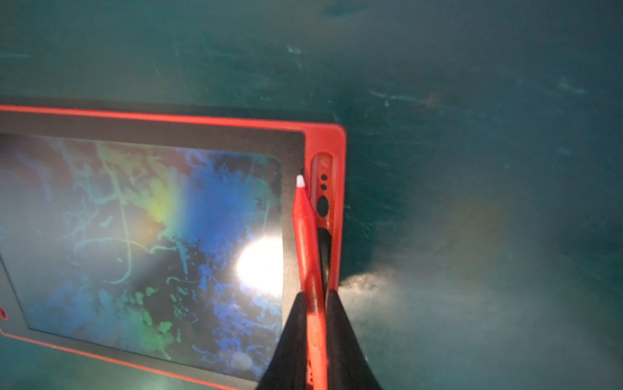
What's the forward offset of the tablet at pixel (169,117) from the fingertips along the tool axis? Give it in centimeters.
around 2.9 cm
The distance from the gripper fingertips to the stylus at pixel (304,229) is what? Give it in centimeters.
around 3.7 cm
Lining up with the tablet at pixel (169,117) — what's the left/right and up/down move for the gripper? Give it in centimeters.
6.0 cm to the left, then 7.0 cm up
